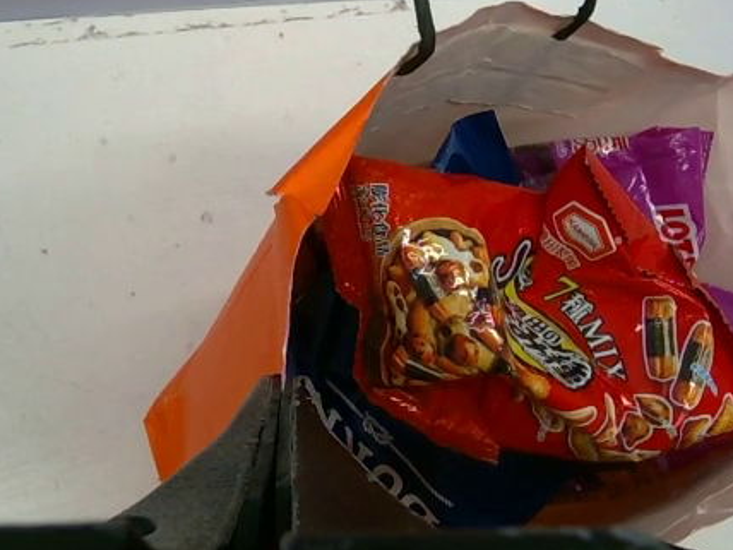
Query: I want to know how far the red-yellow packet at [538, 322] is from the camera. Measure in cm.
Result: ~19.4 centimeters
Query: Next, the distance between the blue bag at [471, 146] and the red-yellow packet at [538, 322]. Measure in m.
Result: ~0.069 meters
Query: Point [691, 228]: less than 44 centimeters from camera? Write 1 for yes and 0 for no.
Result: 1
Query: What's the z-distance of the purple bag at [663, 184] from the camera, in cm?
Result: ~25.3 centimeters
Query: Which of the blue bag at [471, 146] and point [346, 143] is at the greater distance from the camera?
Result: The blue bag at [471, 146]
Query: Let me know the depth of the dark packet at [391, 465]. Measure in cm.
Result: ~20.4 centimeters
